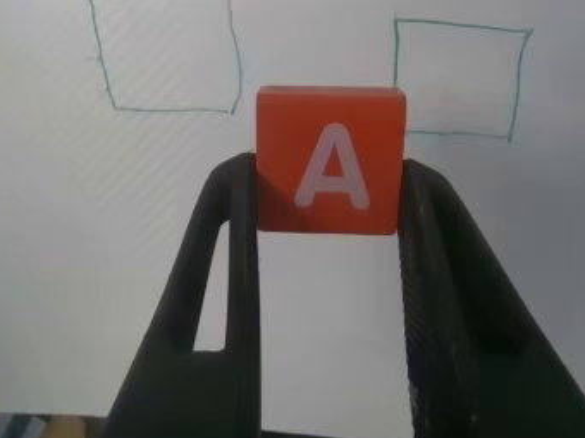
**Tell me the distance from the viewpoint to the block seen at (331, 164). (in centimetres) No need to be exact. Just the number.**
12

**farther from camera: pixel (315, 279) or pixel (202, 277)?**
pixel (315, 279)

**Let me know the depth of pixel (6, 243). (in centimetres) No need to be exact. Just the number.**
26

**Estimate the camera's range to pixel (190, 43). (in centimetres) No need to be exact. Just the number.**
23

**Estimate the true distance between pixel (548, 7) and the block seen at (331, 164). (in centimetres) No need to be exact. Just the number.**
15

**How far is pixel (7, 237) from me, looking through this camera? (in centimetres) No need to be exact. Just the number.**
26

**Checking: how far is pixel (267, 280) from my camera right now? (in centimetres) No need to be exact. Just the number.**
26

